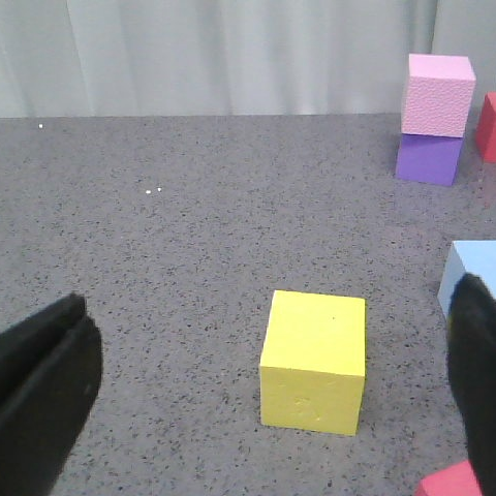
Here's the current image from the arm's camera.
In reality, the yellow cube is 2.4 inches wide.
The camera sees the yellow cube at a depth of 11.5 inches.
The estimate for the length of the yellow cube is 3.3 inches.
